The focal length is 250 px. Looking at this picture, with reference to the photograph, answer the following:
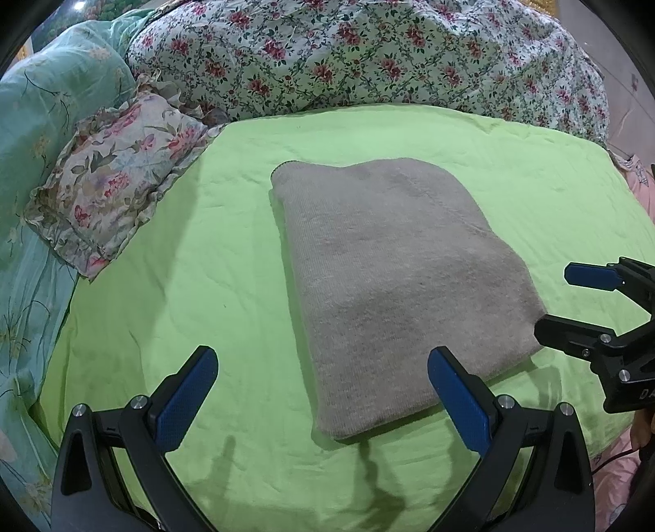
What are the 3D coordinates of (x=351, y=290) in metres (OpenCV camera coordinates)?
(0.021, 0.012, 0.196)

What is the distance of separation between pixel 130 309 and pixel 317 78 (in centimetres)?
52.6

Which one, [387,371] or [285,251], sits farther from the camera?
[285,251]

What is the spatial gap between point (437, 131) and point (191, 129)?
506 mm

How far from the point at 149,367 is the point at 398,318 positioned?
0.272 metres

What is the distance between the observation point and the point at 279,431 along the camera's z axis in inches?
7.41

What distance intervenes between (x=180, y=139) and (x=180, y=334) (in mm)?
395

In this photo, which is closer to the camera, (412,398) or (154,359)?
(412,398)

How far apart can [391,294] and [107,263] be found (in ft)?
1.531

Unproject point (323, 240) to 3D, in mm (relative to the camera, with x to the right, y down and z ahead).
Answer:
(0, -32, 228)

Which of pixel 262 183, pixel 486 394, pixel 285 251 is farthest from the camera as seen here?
pixel 262 183

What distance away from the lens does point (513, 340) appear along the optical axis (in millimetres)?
172

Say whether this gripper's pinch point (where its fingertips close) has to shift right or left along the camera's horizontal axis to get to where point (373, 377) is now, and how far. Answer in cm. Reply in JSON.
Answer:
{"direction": "right", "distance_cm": 3.6}

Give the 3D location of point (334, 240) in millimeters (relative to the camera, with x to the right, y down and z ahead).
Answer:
(9, -32, 228)

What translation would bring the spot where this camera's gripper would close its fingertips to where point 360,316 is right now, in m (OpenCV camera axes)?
(0.027, -0.004, 0.056)

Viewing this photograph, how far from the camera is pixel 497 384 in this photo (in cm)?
18.2

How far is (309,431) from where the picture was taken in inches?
7.33

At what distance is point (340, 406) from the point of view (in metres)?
0.163

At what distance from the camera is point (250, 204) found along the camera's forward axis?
1.152 feet

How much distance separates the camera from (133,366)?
226 millimetres

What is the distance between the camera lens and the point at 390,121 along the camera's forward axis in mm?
418

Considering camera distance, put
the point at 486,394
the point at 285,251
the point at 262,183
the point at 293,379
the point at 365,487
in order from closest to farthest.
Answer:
the point at 486,394
the point at 365,487
the point at 293,379
the point at 285,251
the point at 262,183

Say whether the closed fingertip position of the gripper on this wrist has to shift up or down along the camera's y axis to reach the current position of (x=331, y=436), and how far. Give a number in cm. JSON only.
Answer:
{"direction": "down", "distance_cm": 8.3}

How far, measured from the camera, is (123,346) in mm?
241

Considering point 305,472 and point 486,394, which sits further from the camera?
point 305,472

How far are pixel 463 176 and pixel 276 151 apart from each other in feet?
1.061

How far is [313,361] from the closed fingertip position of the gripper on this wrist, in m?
0.062
